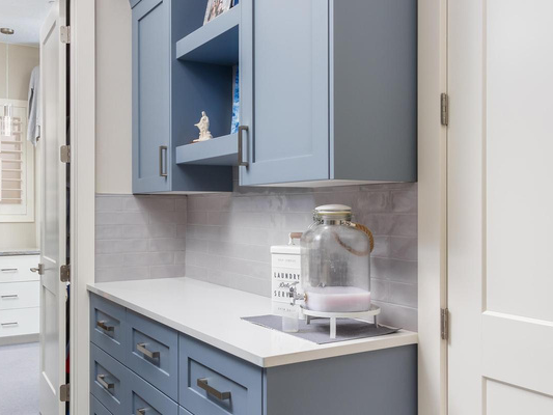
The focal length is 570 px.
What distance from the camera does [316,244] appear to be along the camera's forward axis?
1.80 meters

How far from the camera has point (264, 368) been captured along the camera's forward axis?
142 centimetres

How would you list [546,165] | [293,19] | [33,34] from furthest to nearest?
[33,34]
[293,19]
[546,165]

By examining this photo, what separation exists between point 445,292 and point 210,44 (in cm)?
131

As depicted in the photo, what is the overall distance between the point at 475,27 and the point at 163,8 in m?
1.46

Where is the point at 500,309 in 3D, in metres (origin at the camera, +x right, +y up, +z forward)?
(0.58, -0.27, 1.51)

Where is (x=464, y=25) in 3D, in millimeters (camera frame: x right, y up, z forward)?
(511, 497, 1605)

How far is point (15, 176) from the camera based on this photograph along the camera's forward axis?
5546 mm

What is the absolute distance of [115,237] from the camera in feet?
9.30

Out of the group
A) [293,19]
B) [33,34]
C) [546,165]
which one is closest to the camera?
[546,165]

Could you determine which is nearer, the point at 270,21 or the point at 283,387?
the point at 283,387

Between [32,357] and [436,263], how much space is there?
161 inches

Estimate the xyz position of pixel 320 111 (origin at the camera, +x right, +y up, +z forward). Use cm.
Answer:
(12, 26, 160)

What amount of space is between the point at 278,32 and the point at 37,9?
358 cm

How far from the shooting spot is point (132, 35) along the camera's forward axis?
288 centimetres

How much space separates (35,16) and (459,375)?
14.9 ft

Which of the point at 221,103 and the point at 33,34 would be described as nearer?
the point at 221,103

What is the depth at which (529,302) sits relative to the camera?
1.44 metres

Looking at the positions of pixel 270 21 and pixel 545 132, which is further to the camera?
pixel 270 21

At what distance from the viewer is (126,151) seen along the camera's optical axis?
288 cm

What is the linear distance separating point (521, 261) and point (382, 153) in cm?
47

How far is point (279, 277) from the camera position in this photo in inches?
71.4

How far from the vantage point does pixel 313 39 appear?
162 cm
